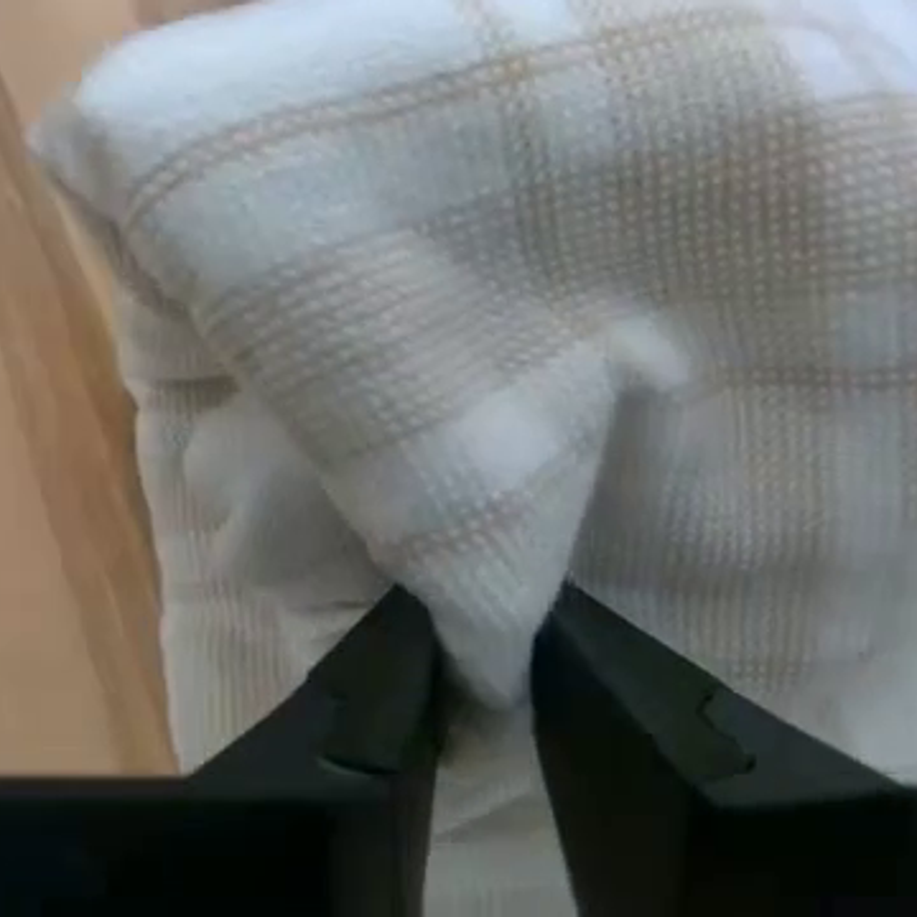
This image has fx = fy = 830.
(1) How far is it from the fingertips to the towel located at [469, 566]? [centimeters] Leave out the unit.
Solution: 1.9
